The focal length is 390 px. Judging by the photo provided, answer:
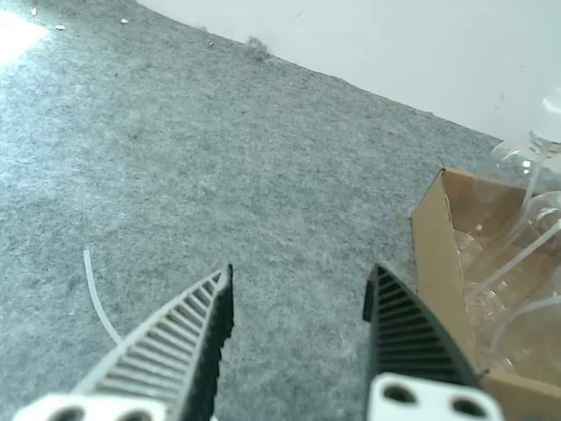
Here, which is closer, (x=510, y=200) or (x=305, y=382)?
(x=305, y=382)

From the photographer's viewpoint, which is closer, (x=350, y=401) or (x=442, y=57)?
(x=350, y=401)

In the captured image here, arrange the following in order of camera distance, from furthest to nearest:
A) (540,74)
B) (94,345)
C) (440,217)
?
(540,74), (440,217), (94,345)

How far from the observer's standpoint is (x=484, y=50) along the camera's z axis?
0.382 metres

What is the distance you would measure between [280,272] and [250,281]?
21 mm

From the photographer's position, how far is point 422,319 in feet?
0.335

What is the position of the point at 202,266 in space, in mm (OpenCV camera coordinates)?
(-46, 32, 239)

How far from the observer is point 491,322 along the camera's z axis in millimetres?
252

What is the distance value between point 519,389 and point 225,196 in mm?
203

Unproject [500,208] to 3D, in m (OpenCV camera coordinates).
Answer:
(0.157, -0.003, 0.282)

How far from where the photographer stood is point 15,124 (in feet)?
0.972

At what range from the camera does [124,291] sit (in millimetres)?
220

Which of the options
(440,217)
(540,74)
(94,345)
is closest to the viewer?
(94,345)

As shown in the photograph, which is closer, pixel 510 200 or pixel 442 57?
pixel 510 200

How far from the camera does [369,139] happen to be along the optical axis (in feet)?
1.235

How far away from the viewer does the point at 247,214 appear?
276 millimetres

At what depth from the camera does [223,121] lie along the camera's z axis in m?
0.350

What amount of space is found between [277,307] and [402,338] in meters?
0.138

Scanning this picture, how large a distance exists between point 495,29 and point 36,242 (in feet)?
1.355

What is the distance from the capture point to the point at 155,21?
1.502 feet

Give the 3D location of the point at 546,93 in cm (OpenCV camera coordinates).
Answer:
(26.1, -11.7, 38.6)

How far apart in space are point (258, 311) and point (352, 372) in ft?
0.198

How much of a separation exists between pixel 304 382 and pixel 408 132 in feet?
0.928
